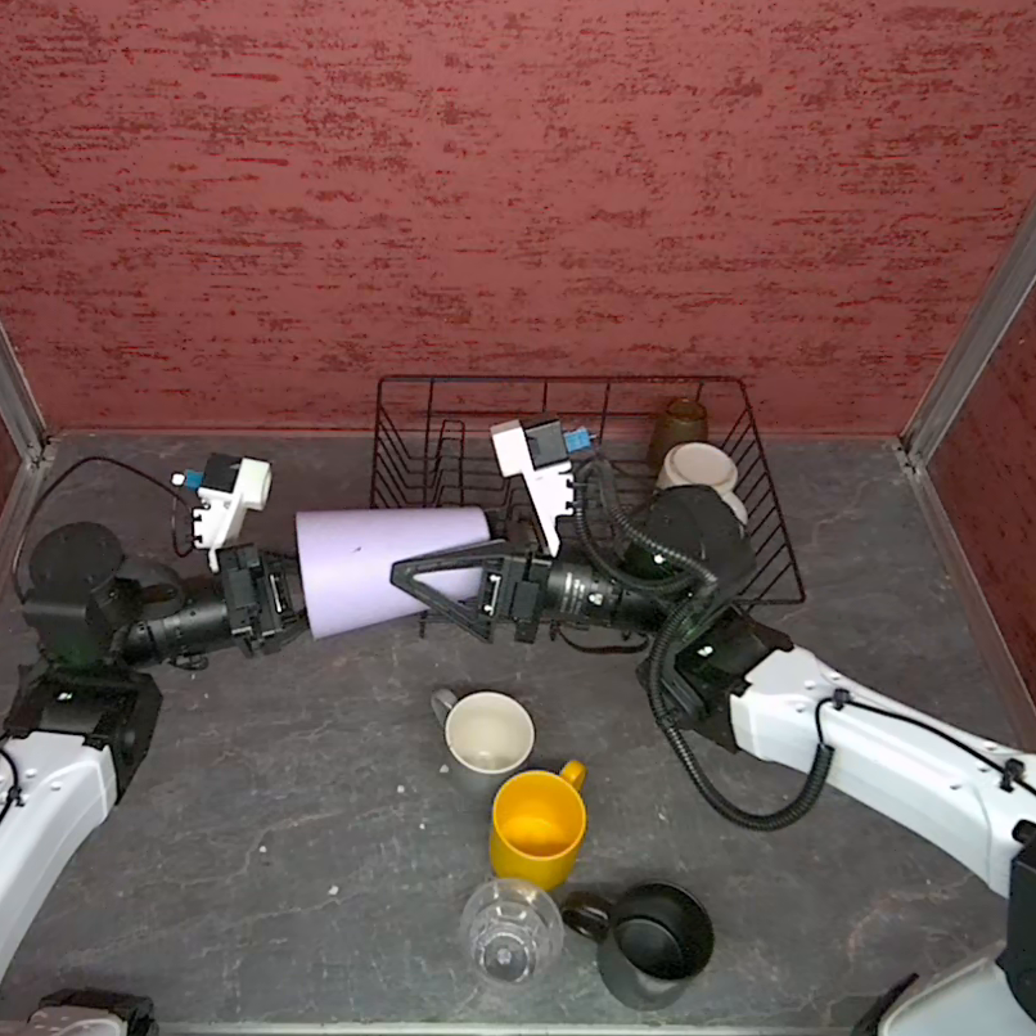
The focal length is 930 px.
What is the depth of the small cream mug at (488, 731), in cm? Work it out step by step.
Physical span: about 9.1 cm
Endpoints: (440, 731), (536, 731)
Span in pixels = 536 - 440 = 96 px
Depth = focal length * physical span / span in pixels = 930 * 9.1 / 96 = 88.2 cm
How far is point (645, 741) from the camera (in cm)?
96.6
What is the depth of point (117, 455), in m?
1.21
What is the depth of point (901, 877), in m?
0.88
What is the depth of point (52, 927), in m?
0.84
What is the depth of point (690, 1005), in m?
0.80
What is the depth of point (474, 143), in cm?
94.9
